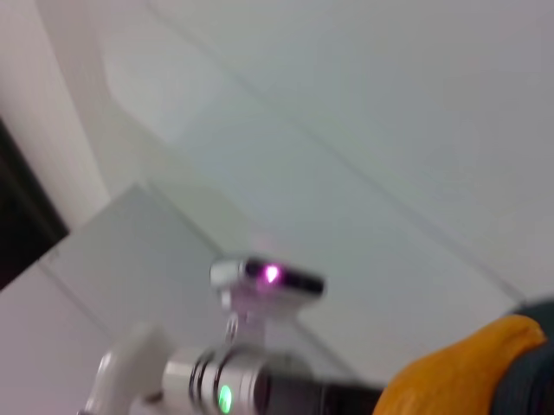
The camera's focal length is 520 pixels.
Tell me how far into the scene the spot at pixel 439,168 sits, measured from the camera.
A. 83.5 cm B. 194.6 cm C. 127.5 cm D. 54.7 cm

D. 54.7 cm

